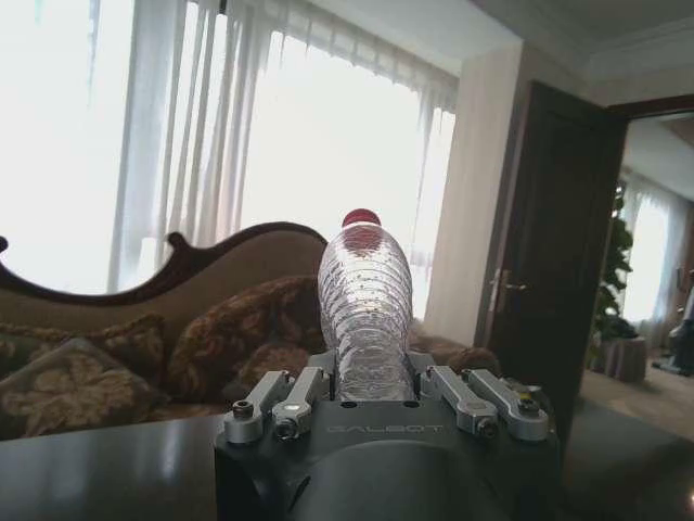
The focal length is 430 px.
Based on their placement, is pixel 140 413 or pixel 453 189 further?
pixel 453 189

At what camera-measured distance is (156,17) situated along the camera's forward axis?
6.715 ft

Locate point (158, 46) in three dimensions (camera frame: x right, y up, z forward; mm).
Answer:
(-926, 1070, 2070)

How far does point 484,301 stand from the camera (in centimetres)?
236.2

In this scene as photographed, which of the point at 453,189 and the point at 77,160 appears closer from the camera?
the point at 77,160

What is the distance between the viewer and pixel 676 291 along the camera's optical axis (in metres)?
4.64

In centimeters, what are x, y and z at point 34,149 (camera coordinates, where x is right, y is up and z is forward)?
(-136.6, 50.4, 184.0)

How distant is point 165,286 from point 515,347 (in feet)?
6.05

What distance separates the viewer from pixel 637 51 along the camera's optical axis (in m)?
2.46

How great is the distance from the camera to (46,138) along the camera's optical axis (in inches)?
73.16

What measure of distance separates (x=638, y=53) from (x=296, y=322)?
2493 mm

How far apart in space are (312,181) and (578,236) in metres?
1.62

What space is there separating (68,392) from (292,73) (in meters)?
2.07

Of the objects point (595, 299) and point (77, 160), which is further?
point (595, 299)

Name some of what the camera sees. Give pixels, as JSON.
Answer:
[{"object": "bottle", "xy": [365, 315]}]

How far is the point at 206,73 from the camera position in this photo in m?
2.23

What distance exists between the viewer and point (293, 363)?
1534 mm

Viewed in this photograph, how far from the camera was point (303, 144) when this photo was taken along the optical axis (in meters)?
2.63
